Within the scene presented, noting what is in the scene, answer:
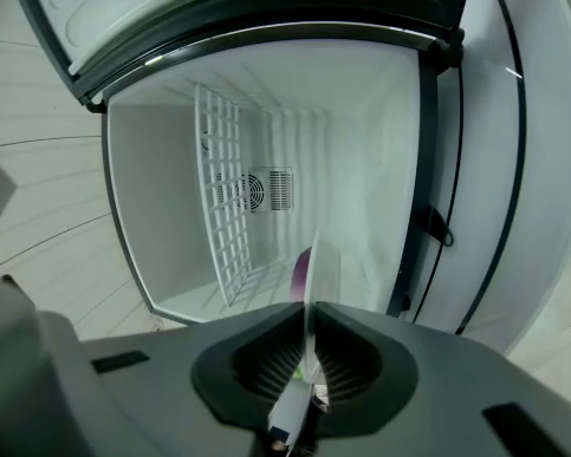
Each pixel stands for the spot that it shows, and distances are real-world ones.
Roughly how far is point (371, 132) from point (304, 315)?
0.295 m

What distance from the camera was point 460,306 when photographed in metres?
0.119

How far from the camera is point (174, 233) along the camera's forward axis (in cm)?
34.8

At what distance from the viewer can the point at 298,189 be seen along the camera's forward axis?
37.8cm

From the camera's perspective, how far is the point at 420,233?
15.9cm

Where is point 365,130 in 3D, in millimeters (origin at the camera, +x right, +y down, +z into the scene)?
(147, -185, 285)

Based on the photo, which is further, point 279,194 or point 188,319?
point 279,194

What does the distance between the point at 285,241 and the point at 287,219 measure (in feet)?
0.187

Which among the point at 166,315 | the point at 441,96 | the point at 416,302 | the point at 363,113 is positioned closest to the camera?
the point at 441,96

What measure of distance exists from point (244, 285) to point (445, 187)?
0.375 metres

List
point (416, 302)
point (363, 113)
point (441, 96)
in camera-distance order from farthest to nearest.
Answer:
point (363, 113) > point (416, 302) > point (441, 96)

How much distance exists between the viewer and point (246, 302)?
319 mm

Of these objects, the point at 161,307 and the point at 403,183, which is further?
the point at 161,307

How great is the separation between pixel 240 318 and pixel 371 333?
0.205 feet

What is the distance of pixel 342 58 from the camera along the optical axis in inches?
5.25

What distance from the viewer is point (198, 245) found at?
1.319ft

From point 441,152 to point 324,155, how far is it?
0.226 m

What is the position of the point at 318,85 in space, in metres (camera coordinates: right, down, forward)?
(0.040, -0.200, 0.204)

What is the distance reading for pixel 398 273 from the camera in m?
0.181

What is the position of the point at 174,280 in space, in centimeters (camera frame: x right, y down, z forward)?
(-23.2, 10.8, 34.5)

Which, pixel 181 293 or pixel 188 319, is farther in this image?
pixel 181 293

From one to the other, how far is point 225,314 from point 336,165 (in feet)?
1.147

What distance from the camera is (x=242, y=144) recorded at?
1.141 ft
